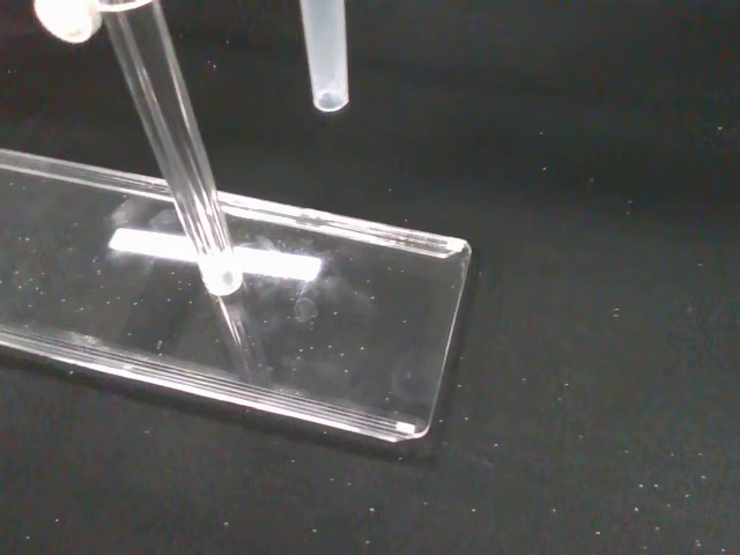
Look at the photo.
farther one between the spot at pixel (676, 98) and the stand @ (346, 334)	spot at pixel (676, 98)
camera range to the spot at pixel (239, 260) (m)	0.305
the spot at pixel (123, 368) vs the spot at pixel (480, 54) farther	spot at pixel (480, 54)
